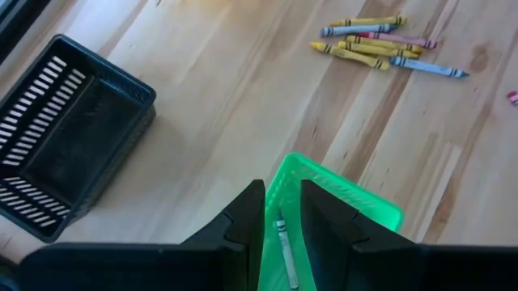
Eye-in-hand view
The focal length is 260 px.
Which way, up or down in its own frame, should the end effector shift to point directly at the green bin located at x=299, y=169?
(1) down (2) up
1
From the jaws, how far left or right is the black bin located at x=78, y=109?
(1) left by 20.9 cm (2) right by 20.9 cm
1
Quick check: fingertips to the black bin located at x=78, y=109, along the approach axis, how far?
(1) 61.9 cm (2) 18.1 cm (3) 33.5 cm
2
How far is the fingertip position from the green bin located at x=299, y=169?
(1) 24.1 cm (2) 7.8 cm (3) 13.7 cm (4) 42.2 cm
3
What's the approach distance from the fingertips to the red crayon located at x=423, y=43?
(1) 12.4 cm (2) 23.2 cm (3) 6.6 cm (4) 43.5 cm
2
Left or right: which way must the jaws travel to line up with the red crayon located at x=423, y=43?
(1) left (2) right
2
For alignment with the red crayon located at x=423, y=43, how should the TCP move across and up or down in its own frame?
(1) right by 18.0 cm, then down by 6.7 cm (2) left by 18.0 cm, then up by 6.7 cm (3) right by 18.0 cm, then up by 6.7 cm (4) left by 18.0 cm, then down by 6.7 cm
3
